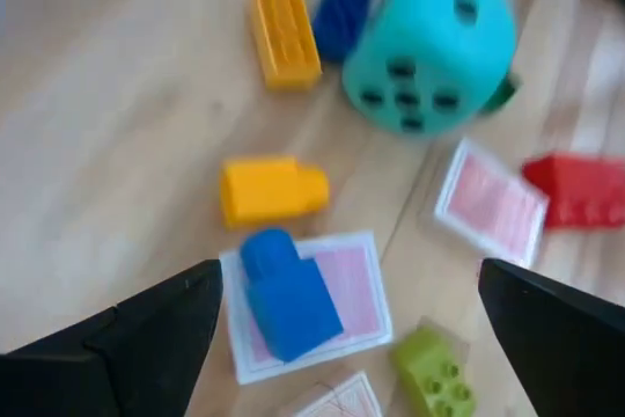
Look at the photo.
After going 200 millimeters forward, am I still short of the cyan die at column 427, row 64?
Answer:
No
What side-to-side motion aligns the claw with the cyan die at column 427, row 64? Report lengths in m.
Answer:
0.046 meters to the right or so.
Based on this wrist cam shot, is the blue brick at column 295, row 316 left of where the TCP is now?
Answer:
Yes
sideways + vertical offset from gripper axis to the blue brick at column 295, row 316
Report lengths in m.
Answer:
The gripper should go 0.022 meters to the left and 0.045 meters down.
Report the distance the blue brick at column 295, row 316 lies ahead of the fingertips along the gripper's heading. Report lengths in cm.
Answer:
Roughly 4.4 centimeters ahead of the tips.
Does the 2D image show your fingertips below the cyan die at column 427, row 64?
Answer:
Yes.
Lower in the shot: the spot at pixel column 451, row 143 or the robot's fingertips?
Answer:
In the shot, the robot's fingertips appear lower than the spot at pixel column 451, row 143.
